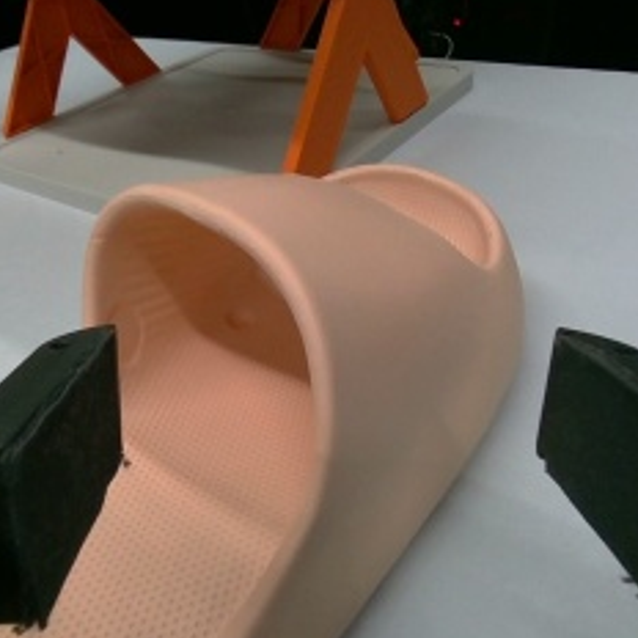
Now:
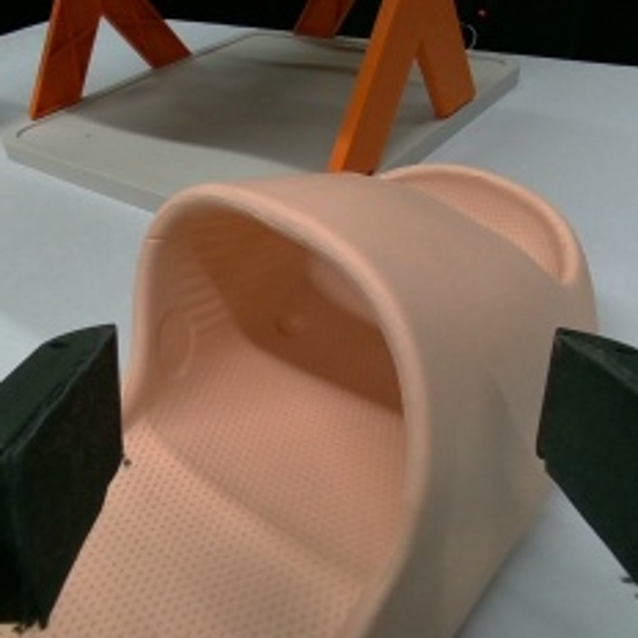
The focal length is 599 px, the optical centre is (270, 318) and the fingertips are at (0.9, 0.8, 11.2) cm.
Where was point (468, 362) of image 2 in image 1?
[381, 346]
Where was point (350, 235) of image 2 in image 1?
[269, 228]
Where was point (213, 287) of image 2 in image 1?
[160, 283]
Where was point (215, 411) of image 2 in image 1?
[166, 398]
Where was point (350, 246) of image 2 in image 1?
[268, 238]
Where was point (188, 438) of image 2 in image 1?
[141, 425]
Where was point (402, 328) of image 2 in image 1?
[310, 314]
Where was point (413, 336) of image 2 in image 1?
[320, 322]
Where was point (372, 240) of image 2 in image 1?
[290, 233]
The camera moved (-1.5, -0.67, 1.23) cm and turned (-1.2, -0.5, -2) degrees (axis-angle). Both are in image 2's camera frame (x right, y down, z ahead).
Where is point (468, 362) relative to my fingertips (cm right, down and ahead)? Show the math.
In image 1: (381, 346)
Lens distortion: small
Corrected for the turn = (381, 346) rotated by (1.2, 0.5, 2) degrees = (385, 337)
Shift in x = 385 - 468 = -83 px
Pixels from centre = 385 - 270 = 115 px
Depth = (focal length * move right - pixels from centre * move ahead) / shift = (599 * (-1.5) - 115 * 1.23) / (-83) = (-898.5 - 141.45) / (-83) = -1039.95 / (-83) = 12.5 cm
Right of the camera = (x - centre x) * depth / focal length = (468 - 270) * 12.5 / 599 = 4.1 cm
Down from the camera = (y - centre y) * depth / focal length = (362 - 318) * 12.5 / 599 = 0.9 cm
Offset = (right, down, depth) - fingertips = (4.1, 0.9, 12.5) - (0.9, 0.8, 11.2) = (3.2, 0.1, 1.3) cm
Between the fingers? maybe
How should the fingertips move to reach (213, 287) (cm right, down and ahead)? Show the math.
In image 1: (160, 283)
Lens distortion: small
Corrected for the turn = (160, 283) rotated by (1.2, 0.5, 2) degrees = (167, 267)
Shift in x = 167 - 213 = -46 px
Pixels from centre = 167 - 270 = -103 px
Depth = (focal length * move right - pixels from centre * move ahead) / shift = (599 * (-1.5) - (-103) * 1.23) / (-46) = (-898.5 - (-126.69)) / (-46) = -771.81 / (-46) = 16.8 cm
Right of the camera = (x - centre x) * depth / focal length = (213 - 270) * 16.8 / 599 = -1.6 cm
Down from the camera = (y - centre y) * depth / focal length = (287 - 318) * 16.8 / 599 = -0.9 cm
Offset = (right, down, depth) - fingertips = (-1.6, -0.9, 16.8) - (0.9, 0.8, 11.2) = (-2.5, -1.7, 5.6) cm
Between the fingers? no
